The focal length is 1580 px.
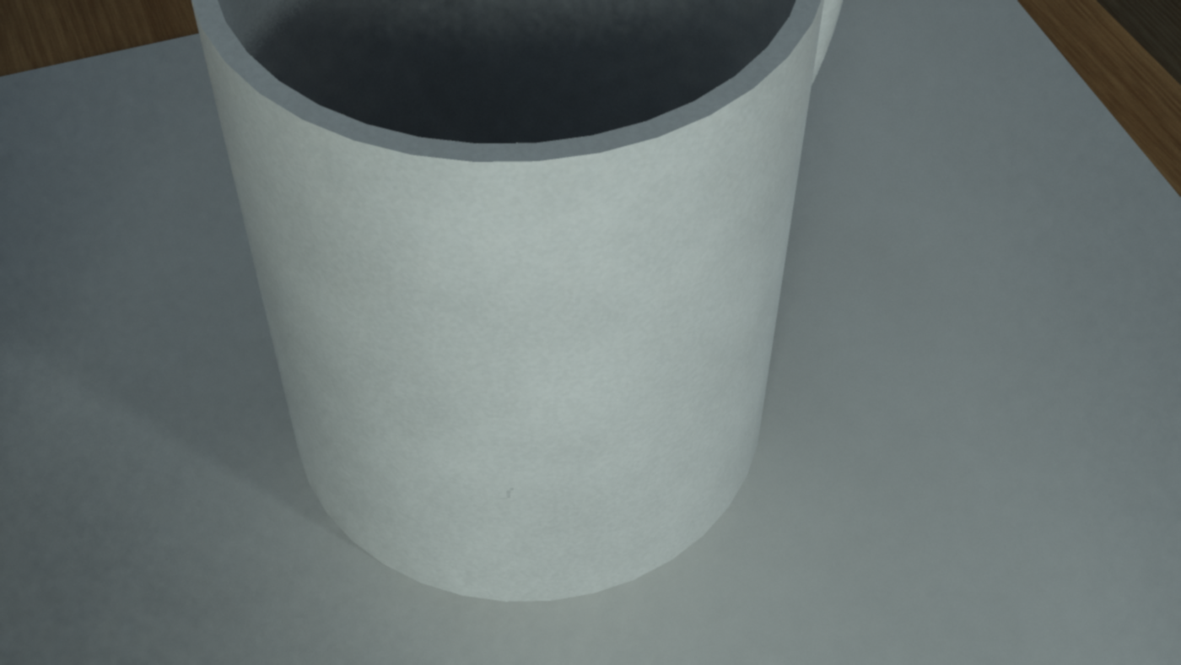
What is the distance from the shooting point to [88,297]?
0.297 metres

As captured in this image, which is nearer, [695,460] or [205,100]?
[695,460]

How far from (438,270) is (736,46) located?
2.91 inches

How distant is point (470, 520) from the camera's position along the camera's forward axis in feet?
0.782

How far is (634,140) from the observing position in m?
0.182

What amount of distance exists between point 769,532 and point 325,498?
0.074 m

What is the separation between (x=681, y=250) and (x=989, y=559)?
9.5 centimetres

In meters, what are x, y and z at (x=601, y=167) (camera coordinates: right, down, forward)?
(0.001, -0.019, 0.182)

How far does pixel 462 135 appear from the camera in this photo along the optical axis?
283mm

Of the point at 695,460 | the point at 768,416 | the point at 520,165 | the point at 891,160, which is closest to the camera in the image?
the point at 520,165

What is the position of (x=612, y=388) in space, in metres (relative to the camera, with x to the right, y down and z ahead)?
(0.003, 0.008, 0.216)

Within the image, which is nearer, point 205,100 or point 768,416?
point 768,416

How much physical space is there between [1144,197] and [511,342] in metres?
0.166

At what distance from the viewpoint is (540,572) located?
24.9 cm

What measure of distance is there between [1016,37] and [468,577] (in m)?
0.179

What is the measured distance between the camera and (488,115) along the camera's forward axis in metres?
0.280

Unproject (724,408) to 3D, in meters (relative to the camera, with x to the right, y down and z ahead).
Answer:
(0.020, 0.012, 0.239)

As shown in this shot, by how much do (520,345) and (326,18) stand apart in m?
0.072

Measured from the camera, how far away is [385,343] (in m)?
0.210

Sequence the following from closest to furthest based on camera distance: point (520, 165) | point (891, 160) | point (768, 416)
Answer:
point (520, 165), point (768, 416), point (891, 160)

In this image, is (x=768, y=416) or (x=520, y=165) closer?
(x=520, y=165)

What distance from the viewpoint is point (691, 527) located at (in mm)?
258

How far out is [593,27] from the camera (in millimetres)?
264
